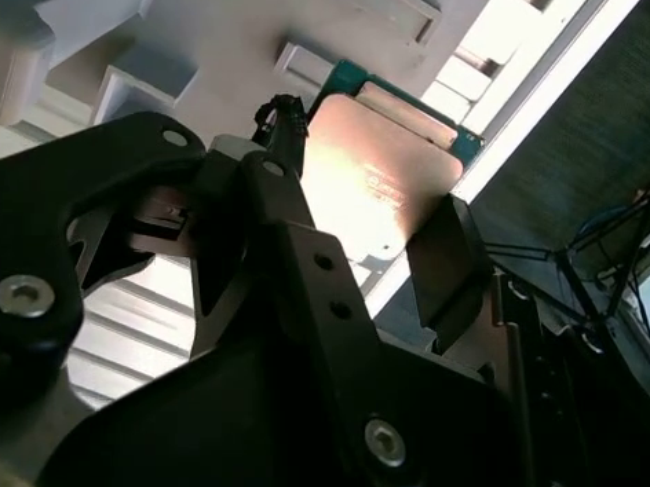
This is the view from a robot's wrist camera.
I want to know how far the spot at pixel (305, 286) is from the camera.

Approximately 82 mm.

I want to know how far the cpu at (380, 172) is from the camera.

Approximately 146 mm.

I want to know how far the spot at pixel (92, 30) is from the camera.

Approximately 203 mm.

